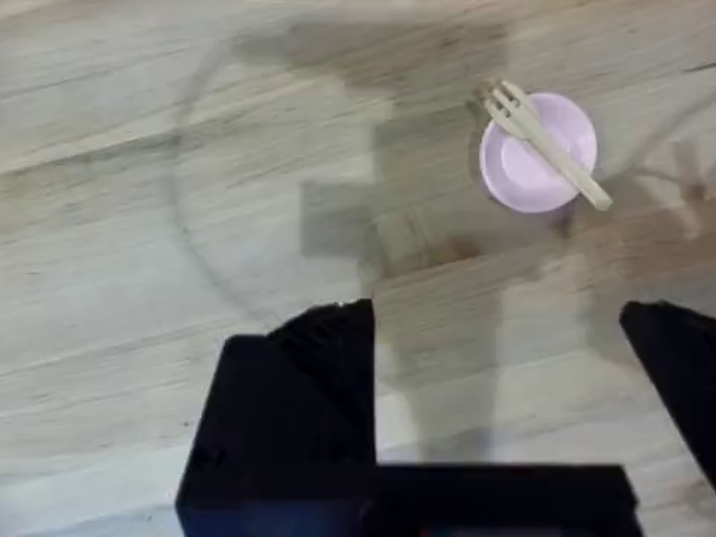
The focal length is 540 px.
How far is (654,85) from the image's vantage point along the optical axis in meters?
0.36

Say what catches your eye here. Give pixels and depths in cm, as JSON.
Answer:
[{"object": "pink plate", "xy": [537, 154], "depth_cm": 37.1}]

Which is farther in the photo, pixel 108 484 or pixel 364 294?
pixel 108 484

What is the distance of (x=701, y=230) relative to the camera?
387 mm

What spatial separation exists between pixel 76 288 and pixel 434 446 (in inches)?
11.65

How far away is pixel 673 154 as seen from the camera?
374mm

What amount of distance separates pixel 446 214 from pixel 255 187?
0.445ft

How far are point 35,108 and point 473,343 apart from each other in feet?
1.14

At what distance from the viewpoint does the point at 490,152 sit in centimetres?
36.6

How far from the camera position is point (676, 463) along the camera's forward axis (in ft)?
1.43

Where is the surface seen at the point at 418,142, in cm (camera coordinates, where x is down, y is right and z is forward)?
(-8.7, 4.2, 37.4)

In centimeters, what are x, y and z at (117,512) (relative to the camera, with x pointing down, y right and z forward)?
(19.8, -19.6, 44.7)

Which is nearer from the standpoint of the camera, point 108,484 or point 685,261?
point 685,261

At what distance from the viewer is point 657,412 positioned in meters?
0.42

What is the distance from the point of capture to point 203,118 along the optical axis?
0.37 meters

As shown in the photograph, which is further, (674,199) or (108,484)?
(108,484)

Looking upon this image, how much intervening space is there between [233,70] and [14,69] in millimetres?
143

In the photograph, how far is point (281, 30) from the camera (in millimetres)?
357
